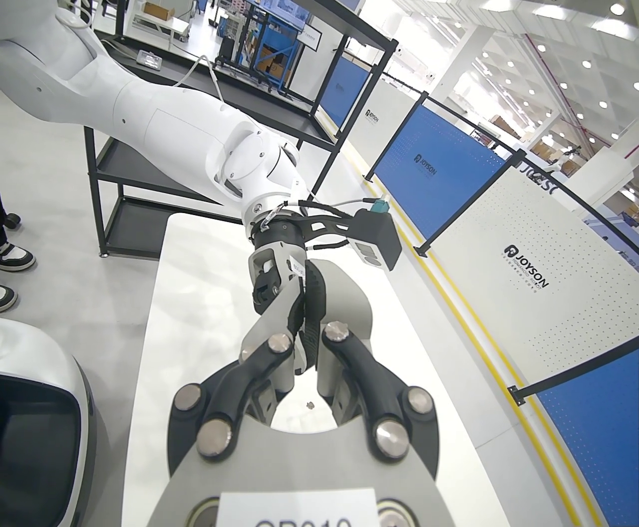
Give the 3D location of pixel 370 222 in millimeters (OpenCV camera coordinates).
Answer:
(47, -24, 219)

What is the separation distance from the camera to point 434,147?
166.3 centimetres

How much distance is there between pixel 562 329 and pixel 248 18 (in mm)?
2790

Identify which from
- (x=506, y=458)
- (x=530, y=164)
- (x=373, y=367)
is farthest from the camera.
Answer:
(x=530, y=164)

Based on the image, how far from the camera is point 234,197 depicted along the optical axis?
0.301m

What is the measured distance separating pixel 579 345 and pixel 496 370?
0.423 metres

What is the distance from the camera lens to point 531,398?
50.44 inches

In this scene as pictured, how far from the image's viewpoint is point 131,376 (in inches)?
25.17

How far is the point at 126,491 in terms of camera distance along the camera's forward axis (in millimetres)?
209

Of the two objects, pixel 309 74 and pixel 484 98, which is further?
pixel 484 98

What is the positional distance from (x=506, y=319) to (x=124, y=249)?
73.73 inches

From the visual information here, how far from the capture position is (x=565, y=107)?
127.18 inches

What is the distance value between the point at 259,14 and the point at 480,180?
6.340ft

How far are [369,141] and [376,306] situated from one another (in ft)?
5.768

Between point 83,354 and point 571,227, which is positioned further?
point 571,227

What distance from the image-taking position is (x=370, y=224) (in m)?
0.219

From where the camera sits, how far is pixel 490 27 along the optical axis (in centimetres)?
278.8

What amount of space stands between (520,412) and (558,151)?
13.489 ft

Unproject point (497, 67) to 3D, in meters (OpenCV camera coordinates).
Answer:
(2.691, -2.734, 3.467)

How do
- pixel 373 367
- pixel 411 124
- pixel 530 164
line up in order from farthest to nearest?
pixel 411 124 → pixel 530 164 → pixel 373 367

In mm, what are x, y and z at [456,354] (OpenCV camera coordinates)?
(781, 594, 1350)

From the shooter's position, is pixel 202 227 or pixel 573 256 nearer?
pixel 202 227

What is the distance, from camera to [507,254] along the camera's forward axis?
135.1 centimetres
